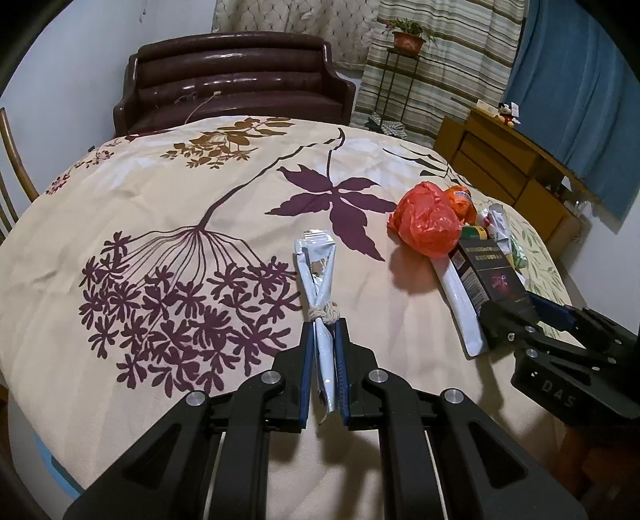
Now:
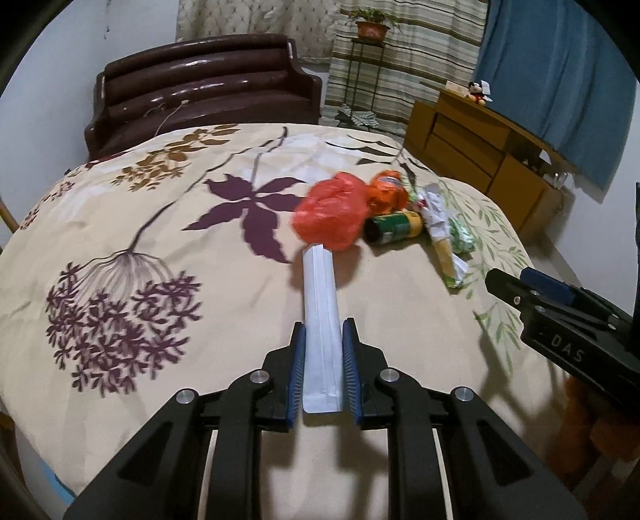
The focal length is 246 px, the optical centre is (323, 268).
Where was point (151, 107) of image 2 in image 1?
[182, 95]
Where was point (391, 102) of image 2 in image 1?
[420, 115]
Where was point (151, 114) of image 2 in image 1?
[182, 101]
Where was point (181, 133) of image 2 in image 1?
[230, 119]
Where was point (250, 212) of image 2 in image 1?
[335, 206]
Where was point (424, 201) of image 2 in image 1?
[490, 218]
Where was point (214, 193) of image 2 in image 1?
[290, 182]
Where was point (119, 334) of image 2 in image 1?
[195, 321]
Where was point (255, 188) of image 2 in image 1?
[334, 183]
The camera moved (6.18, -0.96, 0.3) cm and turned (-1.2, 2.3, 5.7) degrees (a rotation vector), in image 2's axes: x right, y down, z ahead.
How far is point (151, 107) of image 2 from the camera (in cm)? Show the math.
In image 1: (182, 95)
Lens distortion: too large to triangulate
Depth: about 127.1 cm
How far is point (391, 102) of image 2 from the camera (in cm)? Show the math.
In image 1: (420, 115)
Lens distortion: too large to triangulate
Depth: about 191.8 cm
